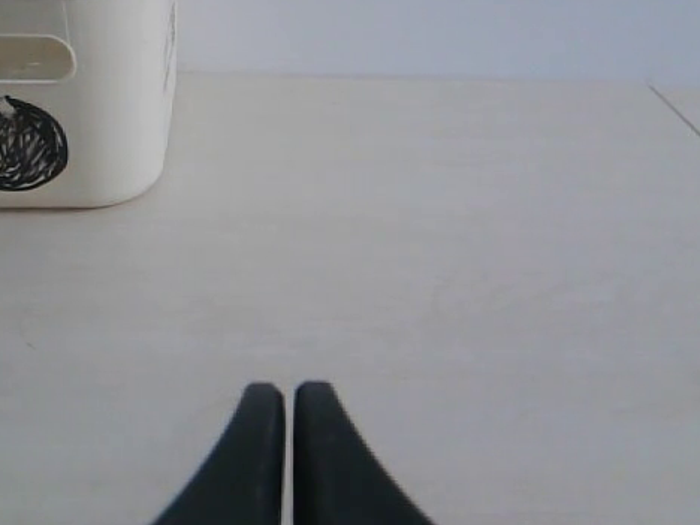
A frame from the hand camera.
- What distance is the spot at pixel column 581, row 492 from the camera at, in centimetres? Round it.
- 33 centimetres
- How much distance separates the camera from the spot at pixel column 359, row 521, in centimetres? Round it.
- 8 centimetres
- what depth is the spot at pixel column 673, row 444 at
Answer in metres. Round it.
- 0.36 metres
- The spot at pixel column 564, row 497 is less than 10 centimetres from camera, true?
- No
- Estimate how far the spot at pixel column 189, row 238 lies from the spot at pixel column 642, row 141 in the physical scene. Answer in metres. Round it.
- 0.37 metres
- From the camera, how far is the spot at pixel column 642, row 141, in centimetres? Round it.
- 60 centimetres
